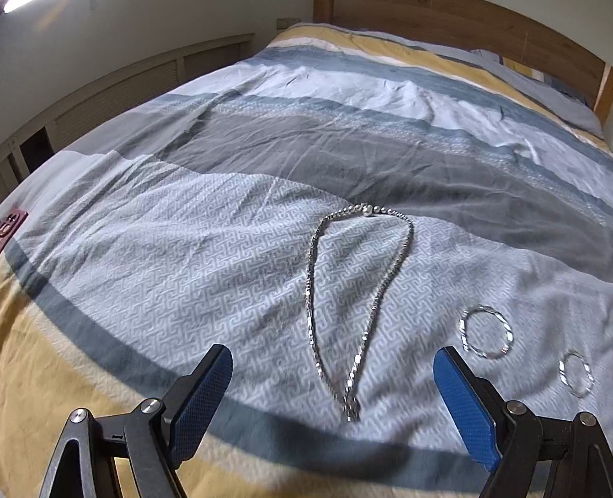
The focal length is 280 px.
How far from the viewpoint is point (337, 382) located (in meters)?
0.13

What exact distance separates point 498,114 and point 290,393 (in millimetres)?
776

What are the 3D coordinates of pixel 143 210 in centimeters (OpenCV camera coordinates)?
(-14.9, -3.7, 22.5)

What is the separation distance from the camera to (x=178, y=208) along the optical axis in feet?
0.74

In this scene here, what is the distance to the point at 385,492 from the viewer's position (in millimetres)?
90

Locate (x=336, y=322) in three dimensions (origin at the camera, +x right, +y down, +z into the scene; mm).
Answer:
(17, 42, 155)

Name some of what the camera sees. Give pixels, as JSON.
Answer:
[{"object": "silver chain necklace", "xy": [310, 289]}]

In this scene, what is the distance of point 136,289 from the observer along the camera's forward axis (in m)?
0.17

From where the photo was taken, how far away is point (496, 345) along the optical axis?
139 millimetres

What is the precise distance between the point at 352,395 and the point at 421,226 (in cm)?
14.6

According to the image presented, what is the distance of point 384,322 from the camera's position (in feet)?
0.51

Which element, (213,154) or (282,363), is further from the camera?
(213,154)

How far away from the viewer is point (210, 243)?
0.20m

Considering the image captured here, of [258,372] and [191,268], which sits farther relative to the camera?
[191,268]

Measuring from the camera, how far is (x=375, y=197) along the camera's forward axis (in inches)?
9.38

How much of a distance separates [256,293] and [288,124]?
265 mm

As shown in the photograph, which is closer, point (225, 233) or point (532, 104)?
point (225, 233)

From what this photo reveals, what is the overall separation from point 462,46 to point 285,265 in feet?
5.29
